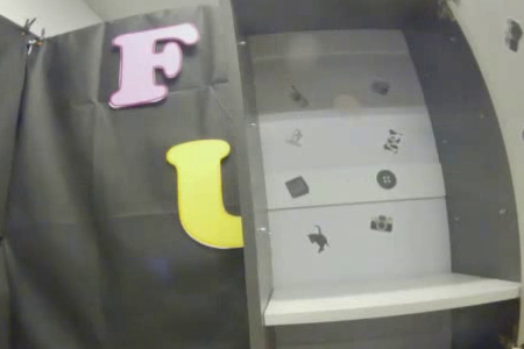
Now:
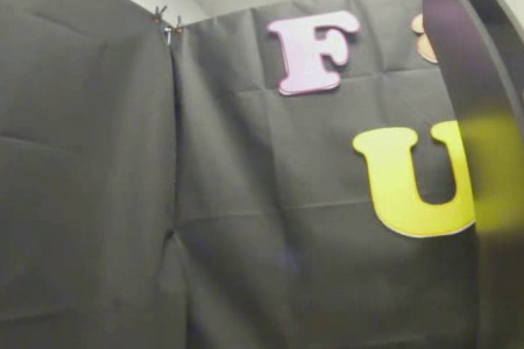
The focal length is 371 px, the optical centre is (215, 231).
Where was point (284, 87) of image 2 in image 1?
[114, 101]
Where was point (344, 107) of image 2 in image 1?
[165, 120]
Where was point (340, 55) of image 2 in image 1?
[172, 68]
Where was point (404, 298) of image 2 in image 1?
[208, 307]
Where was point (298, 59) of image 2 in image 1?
[132, 73]
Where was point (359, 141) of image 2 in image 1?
[172, 153]
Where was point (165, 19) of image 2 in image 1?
[32, 31]
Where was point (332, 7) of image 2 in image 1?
[179, 20]
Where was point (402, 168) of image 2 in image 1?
[210, 179]
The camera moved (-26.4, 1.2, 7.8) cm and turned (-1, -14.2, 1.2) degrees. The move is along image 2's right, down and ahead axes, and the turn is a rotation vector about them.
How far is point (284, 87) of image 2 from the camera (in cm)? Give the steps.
In image 1: (114, 101)
Lens distortion: too large to triangulate
Estimated depth ~ 103.4 cm
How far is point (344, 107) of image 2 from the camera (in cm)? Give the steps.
In image 1: (165, 120)
Lens distortion: too large to triangulate
Estimated depth ~ 96.1 cm
